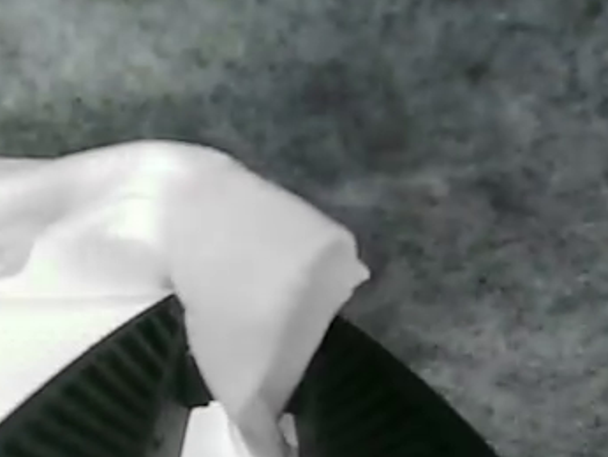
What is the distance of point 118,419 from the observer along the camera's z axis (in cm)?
9.9

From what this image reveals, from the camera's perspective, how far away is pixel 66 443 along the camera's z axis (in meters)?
0.09

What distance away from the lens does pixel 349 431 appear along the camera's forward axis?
100 millimetres

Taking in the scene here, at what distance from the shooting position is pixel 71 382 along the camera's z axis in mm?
103

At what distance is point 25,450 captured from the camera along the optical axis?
91 mm

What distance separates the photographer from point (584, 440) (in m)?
0.14

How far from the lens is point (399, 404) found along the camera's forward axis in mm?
104

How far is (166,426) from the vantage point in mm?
103

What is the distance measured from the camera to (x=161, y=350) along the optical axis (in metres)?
0.11
